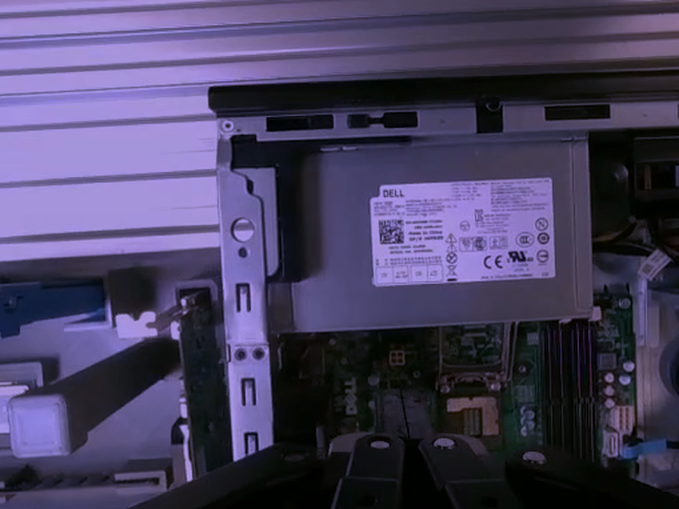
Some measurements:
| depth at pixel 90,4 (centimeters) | 38.2 |
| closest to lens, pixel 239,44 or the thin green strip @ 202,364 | thin green strip @ 202,364 |
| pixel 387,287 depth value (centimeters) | 22.4 |
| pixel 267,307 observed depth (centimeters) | 21.1 |
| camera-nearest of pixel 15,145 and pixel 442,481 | pixel 442,481 |
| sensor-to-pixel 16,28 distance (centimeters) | 38.4 |
